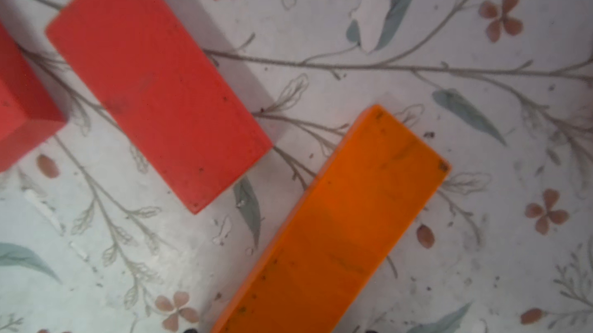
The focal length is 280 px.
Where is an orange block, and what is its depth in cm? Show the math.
Pixel: (371, 189)
Edges: (282, 225), (363, 285)
Span in pixels = sqrt((363 - 282)^2 + (285 - 225)^2) = 101 px
Real span ≈ 3.0 cm
Depth = focal length * real span / span in pixels = 280 * 3.0 / 101 = 8.3 cm
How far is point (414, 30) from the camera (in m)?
0.087
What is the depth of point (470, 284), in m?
0.099
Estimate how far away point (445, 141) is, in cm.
9.2
